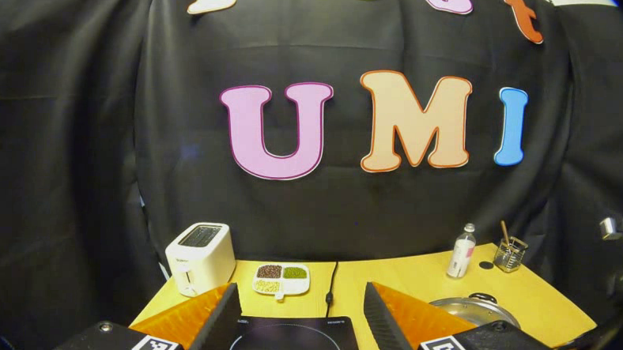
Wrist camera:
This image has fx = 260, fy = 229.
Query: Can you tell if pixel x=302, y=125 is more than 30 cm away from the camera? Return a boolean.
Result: True
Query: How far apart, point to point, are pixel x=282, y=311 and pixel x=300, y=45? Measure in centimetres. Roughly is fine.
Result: 76 cm.
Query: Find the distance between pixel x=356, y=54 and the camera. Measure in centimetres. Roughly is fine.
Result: 58 cm.
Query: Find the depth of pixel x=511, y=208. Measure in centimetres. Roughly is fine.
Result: 69 cm.
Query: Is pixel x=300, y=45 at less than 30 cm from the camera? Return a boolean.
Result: False
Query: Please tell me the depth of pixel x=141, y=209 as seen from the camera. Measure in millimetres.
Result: 694 mm.
